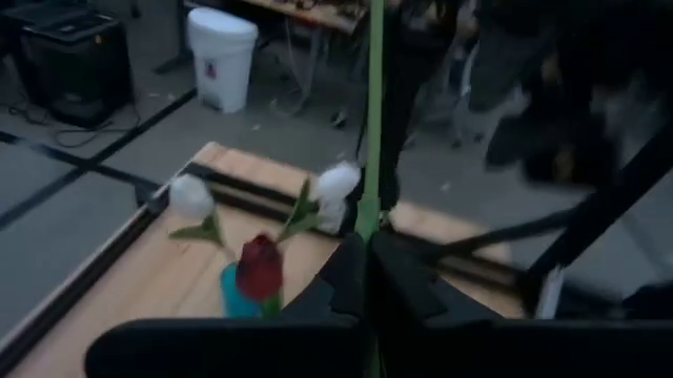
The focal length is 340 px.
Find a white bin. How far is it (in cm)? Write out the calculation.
Pixel: (222, 53)
Opposite edges: (193, 56), (251, 66)
Apparent size = sqrt((251 - 193)**2 + (66 - 56)**2) = 59 px
True size ~ 39.3 cm
Distance from the camera = focal length * true size / apparent size = 340 * 39.3 / 59 = 226.5 cm
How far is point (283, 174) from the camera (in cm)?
80.1
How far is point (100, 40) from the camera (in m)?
1.909
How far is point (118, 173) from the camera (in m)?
1.834
